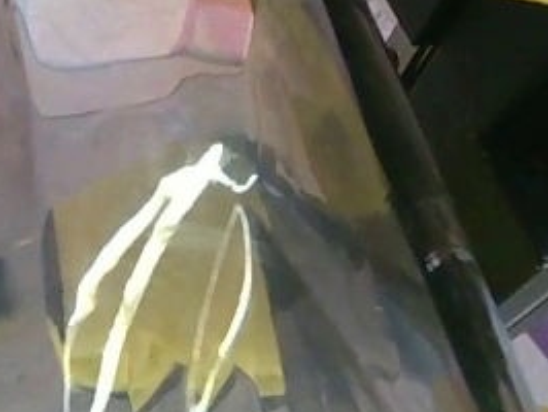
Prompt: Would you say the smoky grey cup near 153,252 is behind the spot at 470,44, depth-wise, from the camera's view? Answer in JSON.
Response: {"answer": false}

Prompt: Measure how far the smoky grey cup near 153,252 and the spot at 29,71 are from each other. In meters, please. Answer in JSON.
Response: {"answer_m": 0.020}

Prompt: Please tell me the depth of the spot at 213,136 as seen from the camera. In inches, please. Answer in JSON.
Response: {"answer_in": 2.8}

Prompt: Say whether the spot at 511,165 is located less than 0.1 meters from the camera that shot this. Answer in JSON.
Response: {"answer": false}

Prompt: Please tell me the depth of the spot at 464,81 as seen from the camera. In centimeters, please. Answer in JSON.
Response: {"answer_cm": 13.9}

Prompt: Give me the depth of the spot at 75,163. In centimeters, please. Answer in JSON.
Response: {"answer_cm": 6.7}

